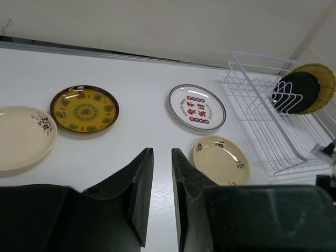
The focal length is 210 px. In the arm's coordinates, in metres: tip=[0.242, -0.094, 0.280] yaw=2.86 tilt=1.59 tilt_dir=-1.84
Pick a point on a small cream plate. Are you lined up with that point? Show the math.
Small cream plate: pixel (220, 160)
Going straight down, the gripper lands at: (122, 236)
Error right in the picture ≈ 0.213 m
Error up in the picture ≈ 0.184 m
Picture right, in the arm's axes = (cos(yaw), sin(yaw)) = (cos(2.86), sin(2.86)) = (-0.961, 0.278)
Picture up, in the arm's axes = (-sin(yaw), cos(yaw)) = (-0.278, -0.961)
Move = error right * picture right + error up * picture up = 0.213 * (-0.961, 0.278) + 0.184 * (-0.278, -0.961) = (-0.256, -0.118) m
Target = tip + move = (0.242, -0.094) + (-0.256, -0.118) = (-0.014, -0.212) m
Length of the move = sqrt((-0.256)^2 + (-0.118)^2) = 0.282 m
Lined up (within 0.02 m)? 0.282 >= 0.02, so no
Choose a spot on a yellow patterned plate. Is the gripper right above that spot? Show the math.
Yellow patterned plate: pixel (84, 109)
Going straight down, the gripper lands at: (122, 236)
Error right in the picture ≈ -0.128 m
Error up in the picture ≈ 0.258 m
Picture right, in the arm's axes = (cos(yaw), sin(yaw)) = (cos(2.86), sin(2.86)) = (-0.961, 0.278)
Picture up, in the arm's axes = (-sin(yaw), cos(yaw)) = (-0.278, -0.961)
Move = error right * picture right + error up * picture up = -0.128 * (-0.961, 0.278) + 0.258 * (-0.278, -0.961) = (0.051, -0.284) m
Target = tip + move = (0.242, -0.094) + (0.051, -0.284) = (0.293, -0.378) m
Length of the move = sqrt(0.051^2 + (-0.284)^2) = 0.289 m
Lined up (within 0.02 m)? 0.289 >= 0.02, so no
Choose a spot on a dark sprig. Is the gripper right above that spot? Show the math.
Dark sprig: pixel (45, 124)
Going straight down, the gripper lands at: (122, 236)
Error right in the picture ≈ -0.188 m
Error up in the picture ≈ 0.193 m
Picture right, in the arm's axes = (cos(yaw), sin(yaw)) = (cos(2.86), sin(2.86)) = (-0.961, 0.278)
Picture up, in the arm's axes = (-sin(yaw), cos(yaw)) = (-0.278, -0.961)
Move = error right * picture right + error up * picture up = -0.188 * (-0.961, 0.278) + 0.193 * (-0.278, -0.961) = (0.127, -0.238) m
Target = tip + move = (0.242, -0.094) + (0.127, -0.238) = (0.369, -0.332) m
Length of the move = sqrt(0.127^2 + (-0.238)^2) = 0.270 m
Lined up (within 0.02 m)? 0.270 >= 0.02, so no
